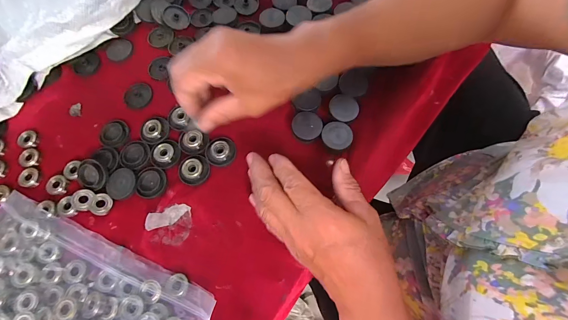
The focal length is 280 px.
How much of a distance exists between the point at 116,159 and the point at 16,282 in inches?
5.51

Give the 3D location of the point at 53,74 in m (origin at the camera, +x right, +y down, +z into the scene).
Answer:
(-0.282, -0.105, 0.346)

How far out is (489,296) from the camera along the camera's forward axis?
207mm

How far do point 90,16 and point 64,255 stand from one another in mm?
264

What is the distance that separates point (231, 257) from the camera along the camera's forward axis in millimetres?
276

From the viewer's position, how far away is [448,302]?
245mm

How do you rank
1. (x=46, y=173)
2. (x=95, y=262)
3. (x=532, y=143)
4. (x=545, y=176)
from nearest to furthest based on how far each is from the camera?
1. (x=545, y=176)
2. (x=532, y=143)
3. (x=95, y=262)
4. (x=46, y=173)

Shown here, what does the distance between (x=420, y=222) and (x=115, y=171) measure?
0.35 meters

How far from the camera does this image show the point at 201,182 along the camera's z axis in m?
0.30

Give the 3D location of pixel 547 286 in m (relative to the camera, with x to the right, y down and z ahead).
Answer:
(0.171, 0.083, 0.184)

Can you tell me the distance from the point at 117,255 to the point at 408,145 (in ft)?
1.22

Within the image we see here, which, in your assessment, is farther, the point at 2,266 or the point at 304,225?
the point at 2,266

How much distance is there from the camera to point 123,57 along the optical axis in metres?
0.36

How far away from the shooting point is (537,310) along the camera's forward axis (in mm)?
181

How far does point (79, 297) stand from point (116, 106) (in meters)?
0.21

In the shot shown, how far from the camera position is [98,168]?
0.30 metres

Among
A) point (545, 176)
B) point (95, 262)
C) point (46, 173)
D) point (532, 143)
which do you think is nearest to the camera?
point (545, 176)

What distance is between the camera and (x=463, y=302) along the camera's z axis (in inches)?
8.95

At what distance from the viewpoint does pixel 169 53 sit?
36.5cm

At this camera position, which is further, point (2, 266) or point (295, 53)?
point (2, 266)

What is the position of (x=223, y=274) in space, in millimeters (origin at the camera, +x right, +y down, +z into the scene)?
(-58, 109, 271)

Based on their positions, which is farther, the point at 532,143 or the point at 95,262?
the point at 95,262

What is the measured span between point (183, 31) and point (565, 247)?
429 millimetres
